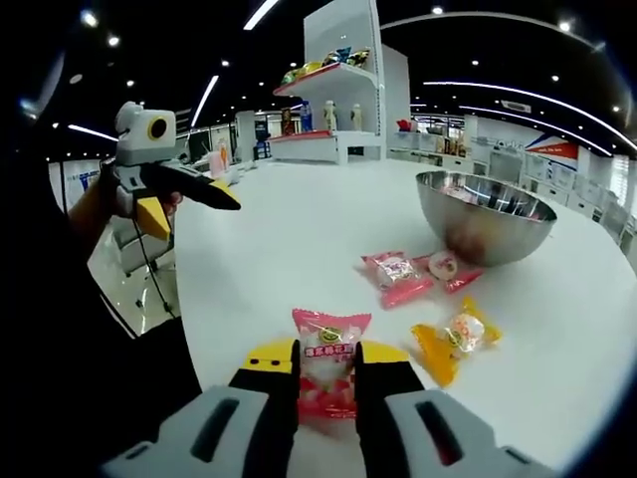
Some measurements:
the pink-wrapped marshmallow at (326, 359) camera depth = 3.9 inches
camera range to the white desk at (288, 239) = 11.9 inches
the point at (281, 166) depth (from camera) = 41.3 inches
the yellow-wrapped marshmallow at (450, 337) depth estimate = 4.6 inches
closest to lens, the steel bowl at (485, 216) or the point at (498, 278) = the steel bowl at (485, 216)
